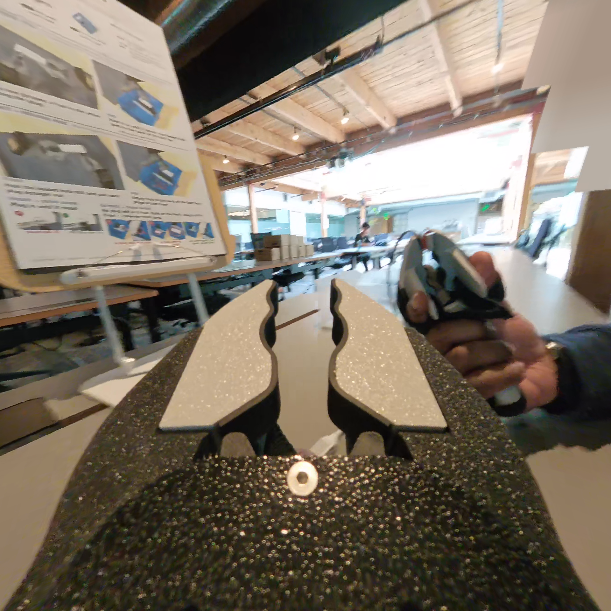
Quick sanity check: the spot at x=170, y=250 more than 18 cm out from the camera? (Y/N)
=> Y.
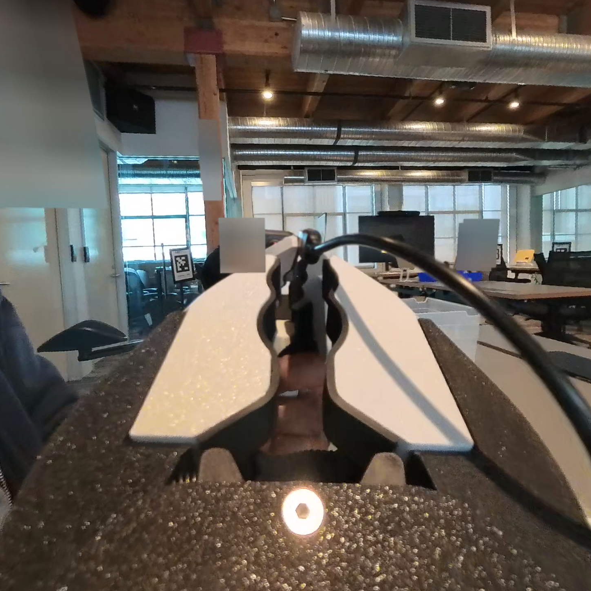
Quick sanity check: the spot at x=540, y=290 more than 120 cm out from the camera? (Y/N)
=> Y.
